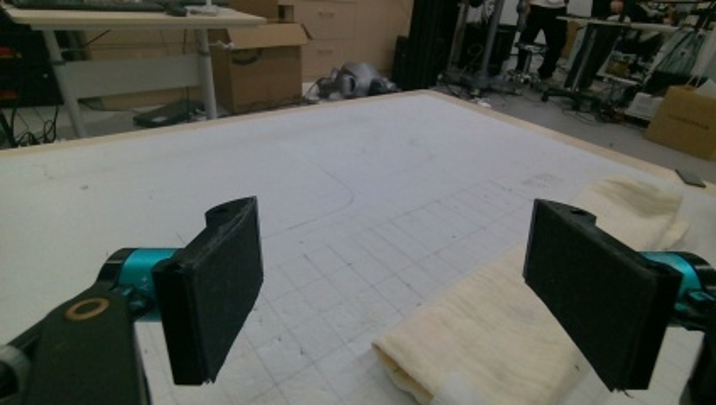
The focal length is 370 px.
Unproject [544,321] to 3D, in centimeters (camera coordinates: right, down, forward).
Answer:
(10.3, 6.6, 19.8)

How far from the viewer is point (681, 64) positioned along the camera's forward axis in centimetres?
279.5

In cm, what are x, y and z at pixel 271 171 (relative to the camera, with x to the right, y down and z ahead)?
(-8.2, -2.8, 34.9)

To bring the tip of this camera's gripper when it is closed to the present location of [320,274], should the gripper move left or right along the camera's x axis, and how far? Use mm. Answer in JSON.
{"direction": "left", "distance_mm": 34}

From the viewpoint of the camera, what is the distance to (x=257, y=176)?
0.34 metres

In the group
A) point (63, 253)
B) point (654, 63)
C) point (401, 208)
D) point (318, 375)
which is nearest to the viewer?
point (318, 375)

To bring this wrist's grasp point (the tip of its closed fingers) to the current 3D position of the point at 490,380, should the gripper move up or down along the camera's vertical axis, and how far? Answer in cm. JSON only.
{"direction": "down", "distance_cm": 7.6}

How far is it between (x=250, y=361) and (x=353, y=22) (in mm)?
3119

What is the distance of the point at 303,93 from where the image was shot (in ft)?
8.76

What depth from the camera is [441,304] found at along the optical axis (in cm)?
19.9

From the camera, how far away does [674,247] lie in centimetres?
29.4

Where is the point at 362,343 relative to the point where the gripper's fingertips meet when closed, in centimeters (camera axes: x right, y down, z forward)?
(-0.8, 6.8, 7.9)

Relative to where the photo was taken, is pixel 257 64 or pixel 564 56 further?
pixel 564 56

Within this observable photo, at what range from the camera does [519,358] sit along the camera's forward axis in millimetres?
179

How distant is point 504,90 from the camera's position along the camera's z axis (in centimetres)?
343.1

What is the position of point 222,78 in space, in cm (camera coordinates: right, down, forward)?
(-83.4, -76.1, 225.8)

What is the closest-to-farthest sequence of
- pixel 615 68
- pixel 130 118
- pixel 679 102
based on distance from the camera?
pixel 130 118 → pixel 679 102 → pixel 615 68

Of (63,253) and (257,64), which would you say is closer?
(63,253)

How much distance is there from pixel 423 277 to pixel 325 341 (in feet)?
0.26

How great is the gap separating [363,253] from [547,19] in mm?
3894

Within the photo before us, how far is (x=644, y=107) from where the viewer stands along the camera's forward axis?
8.984 ft

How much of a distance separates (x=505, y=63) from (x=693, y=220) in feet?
12.19

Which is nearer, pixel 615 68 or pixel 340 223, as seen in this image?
pixel 340 223

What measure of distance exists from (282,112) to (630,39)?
152.61 inches

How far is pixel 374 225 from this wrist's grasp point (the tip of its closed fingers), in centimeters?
17.3

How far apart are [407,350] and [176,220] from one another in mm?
194

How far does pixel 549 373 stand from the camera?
17.2 centimetres
